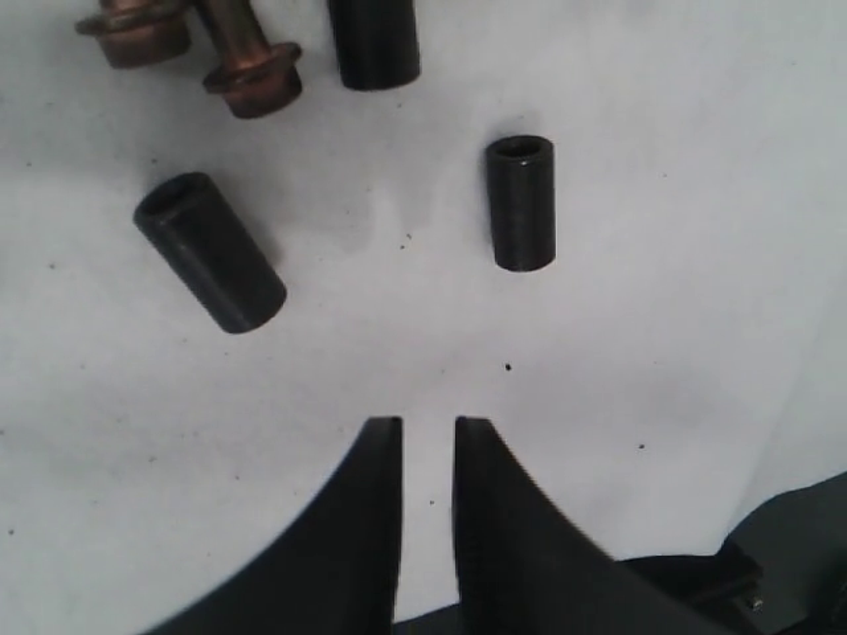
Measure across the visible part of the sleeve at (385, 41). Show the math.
Physical size ≈ 1.7 cm
Edge pixels: (335, 47), (417, 38)
Size in the image = sqrt((417 - 335)^2 + (47 - 38)^2) = 82 px
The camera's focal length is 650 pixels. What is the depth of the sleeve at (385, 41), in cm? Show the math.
Depth = focal length * physical size / size in the image = 650 * 1.7 / 82 = 13.5 cm
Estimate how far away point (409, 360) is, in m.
0.194
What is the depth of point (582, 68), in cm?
17.4
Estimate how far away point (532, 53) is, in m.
0.165
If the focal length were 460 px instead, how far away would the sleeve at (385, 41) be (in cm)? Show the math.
Depth = focal length * physical size / size in the image = 460 * 1.7 / 82 = 9.5 cm
